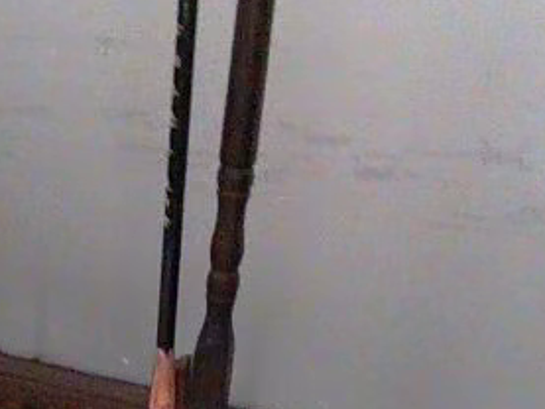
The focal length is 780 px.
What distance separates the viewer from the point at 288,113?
16.78 inches

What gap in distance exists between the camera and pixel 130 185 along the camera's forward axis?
462 millimetres

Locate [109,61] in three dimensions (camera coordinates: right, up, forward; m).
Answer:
(-0.094, 0.082, 0.439)

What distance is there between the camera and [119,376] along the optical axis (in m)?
0.51

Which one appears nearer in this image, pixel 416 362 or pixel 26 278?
pixel 416 362

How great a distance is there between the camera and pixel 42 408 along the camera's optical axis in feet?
1.05

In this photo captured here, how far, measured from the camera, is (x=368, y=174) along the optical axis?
1.402ft

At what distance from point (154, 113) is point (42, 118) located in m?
0.07

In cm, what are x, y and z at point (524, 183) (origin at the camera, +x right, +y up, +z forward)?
(13.0, 1.1, 41.2)

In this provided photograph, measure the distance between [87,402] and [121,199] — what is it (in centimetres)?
17.6

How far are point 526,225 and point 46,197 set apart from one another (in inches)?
11.09

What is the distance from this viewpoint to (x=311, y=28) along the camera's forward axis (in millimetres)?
408

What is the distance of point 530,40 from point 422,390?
207 mm

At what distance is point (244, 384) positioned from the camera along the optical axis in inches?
19.23

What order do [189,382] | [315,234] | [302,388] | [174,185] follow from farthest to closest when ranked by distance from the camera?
[302,388] → [315,234] → [189,382] → [174,185]

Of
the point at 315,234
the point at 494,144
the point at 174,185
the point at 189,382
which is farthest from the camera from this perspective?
the point at 315,234

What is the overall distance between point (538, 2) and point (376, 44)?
79 millimetres

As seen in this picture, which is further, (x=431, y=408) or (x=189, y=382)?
(x=431, y=408)

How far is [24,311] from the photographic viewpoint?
0.51 meters

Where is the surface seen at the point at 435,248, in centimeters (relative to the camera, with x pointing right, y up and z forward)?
(8.9, -2.4, 43.3)

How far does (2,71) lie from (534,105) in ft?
0.98

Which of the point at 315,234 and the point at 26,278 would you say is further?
the point at 26,278

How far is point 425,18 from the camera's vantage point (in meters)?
0.40
